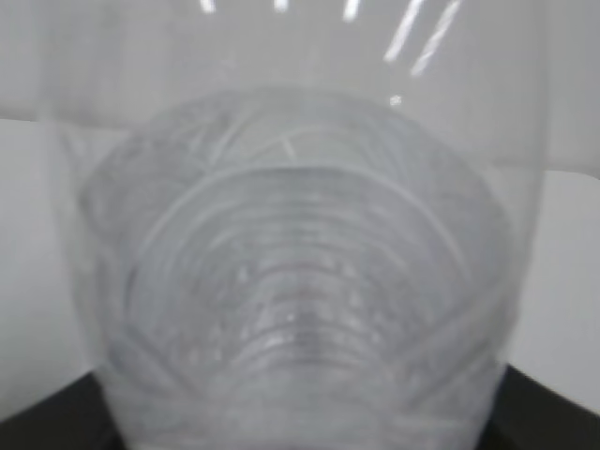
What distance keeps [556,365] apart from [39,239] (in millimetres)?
420

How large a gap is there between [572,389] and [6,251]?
1.456ft

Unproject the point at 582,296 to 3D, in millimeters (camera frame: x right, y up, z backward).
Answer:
(227, -72, -375)

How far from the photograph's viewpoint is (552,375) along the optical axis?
1.045 feet

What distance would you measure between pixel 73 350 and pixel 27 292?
0.07m

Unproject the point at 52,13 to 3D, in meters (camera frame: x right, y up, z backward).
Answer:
(-0.245, 0.191, -0.454)

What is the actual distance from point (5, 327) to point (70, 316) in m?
0.04

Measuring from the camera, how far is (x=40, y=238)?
1.318ft

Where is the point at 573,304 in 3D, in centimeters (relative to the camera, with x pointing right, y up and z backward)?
(21.5, -7.6, -36.9)

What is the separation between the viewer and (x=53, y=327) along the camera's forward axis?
1.089 feet

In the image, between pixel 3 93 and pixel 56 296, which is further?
pixel 3 93

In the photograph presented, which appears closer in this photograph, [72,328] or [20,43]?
[72,328]

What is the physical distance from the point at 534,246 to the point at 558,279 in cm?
4.0

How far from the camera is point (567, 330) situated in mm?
349

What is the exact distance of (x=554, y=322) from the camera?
1.160 ft

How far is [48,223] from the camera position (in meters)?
0.42

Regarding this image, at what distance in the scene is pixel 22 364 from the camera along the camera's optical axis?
12.15 inches

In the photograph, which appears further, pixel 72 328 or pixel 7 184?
pixel 7 184

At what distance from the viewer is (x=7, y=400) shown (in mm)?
288

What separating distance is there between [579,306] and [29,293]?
0.43m

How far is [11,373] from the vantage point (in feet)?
0.99
